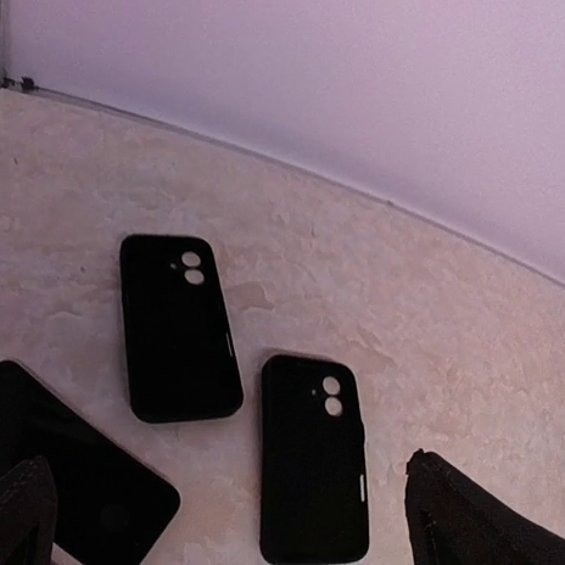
> From the wrist camera view, how far is the black phone seen at x=117, y=507 from the fingertips? (in cm) A rough figure will do. Format: JSON
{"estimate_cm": 16}
